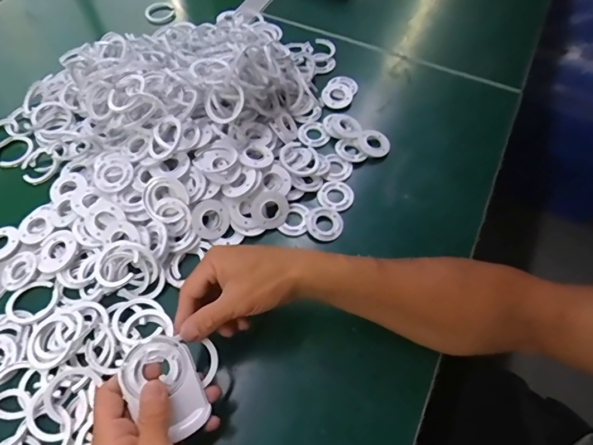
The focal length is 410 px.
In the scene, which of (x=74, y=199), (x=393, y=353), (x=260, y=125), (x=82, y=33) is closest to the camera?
(x=393, y=353)

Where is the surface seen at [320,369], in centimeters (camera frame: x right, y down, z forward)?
(2.5, 14.7, 40.7)

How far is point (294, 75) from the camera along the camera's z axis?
56.3 cm

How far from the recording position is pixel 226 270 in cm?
35.6

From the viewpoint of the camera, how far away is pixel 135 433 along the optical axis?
12.29 inches

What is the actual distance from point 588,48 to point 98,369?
1679 millimetres

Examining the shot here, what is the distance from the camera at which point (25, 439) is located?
37.2 centimetres

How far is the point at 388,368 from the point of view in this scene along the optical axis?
1.303ft

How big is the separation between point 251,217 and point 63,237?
0.211 meters

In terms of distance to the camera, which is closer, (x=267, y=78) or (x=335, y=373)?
(x=335, y=373)

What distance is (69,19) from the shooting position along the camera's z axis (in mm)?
1650

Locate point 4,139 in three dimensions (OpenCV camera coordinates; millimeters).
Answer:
(-396, -112, 558)

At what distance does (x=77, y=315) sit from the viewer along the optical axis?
1.363ft

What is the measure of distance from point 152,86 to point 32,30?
154.6cm

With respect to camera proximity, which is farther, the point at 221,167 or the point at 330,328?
the point at 221,167

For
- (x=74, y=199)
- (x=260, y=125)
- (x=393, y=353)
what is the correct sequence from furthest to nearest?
(x=260, y=125)
(x=74, y=199)
(x=393, y=353)

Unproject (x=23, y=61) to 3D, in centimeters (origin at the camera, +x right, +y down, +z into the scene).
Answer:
(-110.6, -65.5, 166.5)

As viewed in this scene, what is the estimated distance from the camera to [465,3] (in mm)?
938

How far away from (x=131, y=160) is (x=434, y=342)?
1.256ft

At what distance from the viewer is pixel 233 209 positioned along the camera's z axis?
0.473m

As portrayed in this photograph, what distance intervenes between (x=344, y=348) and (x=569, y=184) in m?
1.272

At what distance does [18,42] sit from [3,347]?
1.682m
